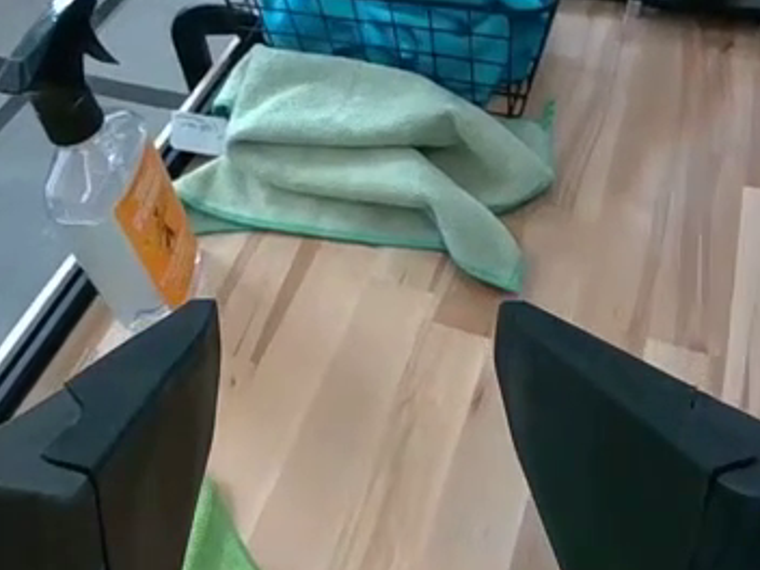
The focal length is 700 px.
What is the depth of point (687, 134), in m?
0.527
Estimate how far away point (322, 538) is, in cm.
38.3
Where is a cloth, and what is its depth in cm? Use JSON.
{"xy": [473, 48], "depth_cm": 53.1}
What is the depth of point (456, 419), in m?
0.415
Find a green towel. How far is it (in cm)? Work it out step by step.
Pixel: (368, 158)
Opposite edges: (228, 137), (536, 195)
Apparent size = √((536 - 228)² + (195 - 137)²) = 313 px
Actual size ≈ 23.0 cm
Distance from the camera = focal length · actual size / apparent size = 700 · 23.0 / 313 = 51.4 cm
